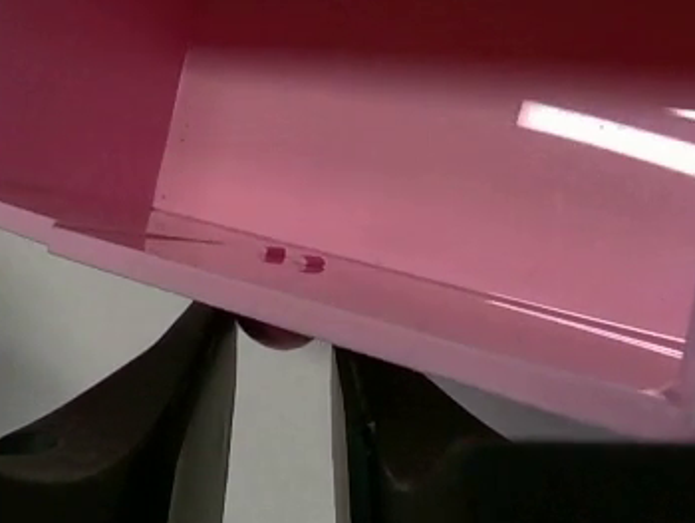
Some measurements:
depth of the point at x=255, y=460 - 286 mm.
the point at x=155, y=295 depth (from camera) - 318 mm.
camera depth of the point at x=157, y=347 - 109 mm.
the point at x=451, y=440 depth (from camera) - 78 mm.
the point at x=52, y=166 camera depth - 176 mm.
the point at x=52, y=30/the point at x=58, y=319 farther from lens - The point at x=58, y=319.
